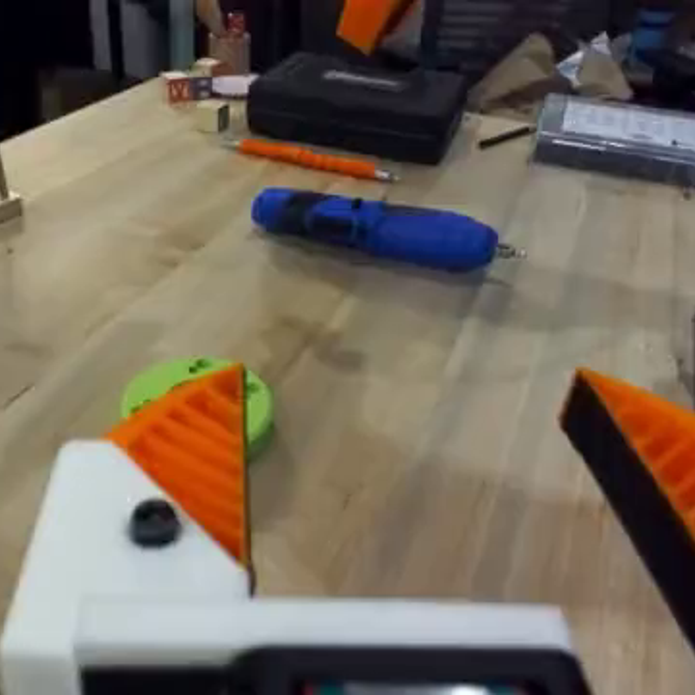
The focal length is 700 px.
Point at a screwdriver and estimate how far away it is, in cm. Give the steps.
Pixel: (377, 228)
Opposite edges: (252, 208), (496, 249)
Span in the image = √((496 − 252)² + (249 − 208)²) = 247 px
Physical span ≈ 20.8 cm
Distance = focal length × physical span ÷ span in the image = 700 × 20.8 ÷ 247 = 58.9 cm
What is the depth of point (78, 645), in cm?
10.6
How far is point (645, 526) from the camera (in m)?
0.16
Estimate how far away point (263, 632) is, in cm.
10.2
